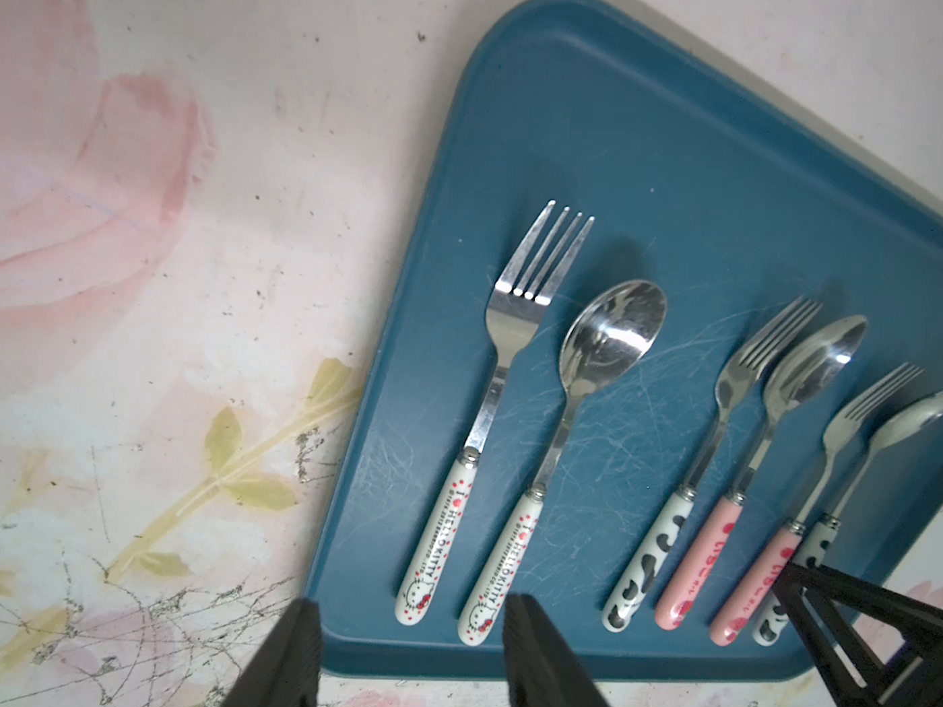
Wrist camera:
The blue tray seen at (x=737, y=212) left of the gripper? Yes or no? No
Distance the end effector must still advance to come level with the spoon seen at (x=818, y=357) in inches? Around 5.0 inches
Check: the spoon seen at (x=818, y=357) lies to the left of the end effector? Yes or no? No
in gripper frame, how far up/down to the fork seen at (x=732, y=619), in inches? Down by 6.6 inches
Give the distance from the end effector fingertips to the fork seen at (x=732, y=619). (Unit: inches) Around 11.2 inches
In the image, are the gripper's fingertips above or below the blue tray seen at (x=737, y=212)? Below
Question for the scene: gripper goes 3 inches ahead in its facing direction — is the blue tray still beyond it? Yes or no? Yes
